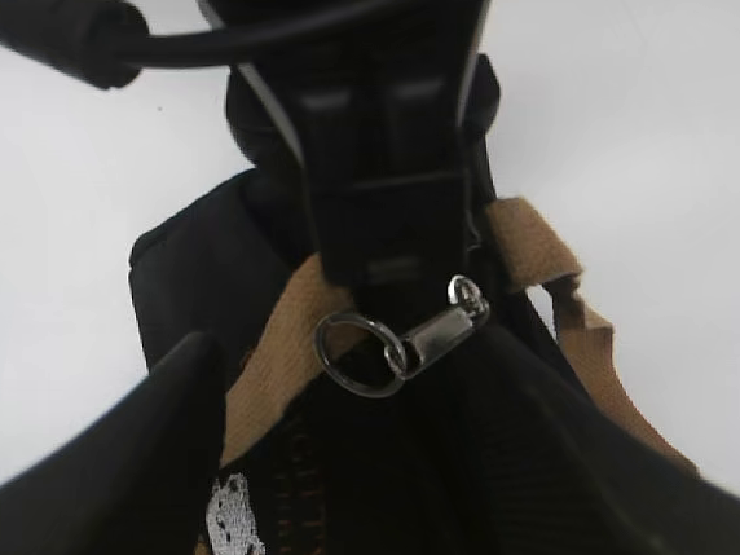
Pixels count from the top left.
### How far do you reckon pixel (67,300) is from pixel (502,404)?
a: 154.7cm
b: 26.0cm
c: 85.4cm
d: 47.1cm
b

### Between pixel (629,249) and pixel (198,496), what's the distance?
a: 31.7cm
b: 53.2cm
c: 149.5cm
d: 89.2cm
a

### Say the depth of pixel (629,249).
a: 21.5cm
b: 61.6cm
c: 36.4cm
c

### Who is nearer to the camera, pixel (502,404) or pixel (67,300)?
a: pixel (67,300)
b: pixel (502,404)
b

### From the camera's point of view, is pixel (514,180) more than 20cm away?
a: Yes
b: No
a

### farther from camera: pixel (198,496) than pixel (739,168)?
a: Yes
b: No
b

